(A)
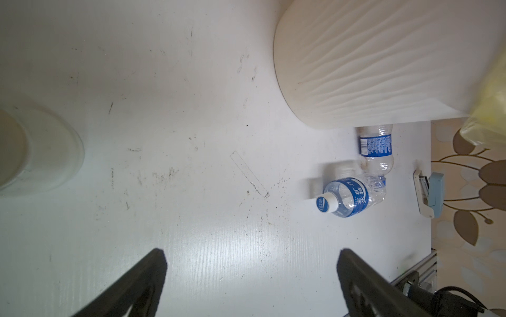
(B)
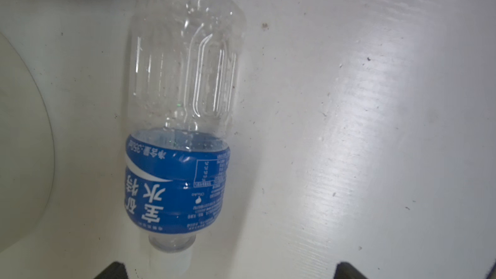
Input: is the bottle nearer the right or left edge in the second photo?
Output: left
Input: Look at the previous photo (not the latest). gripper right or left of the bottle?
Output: left
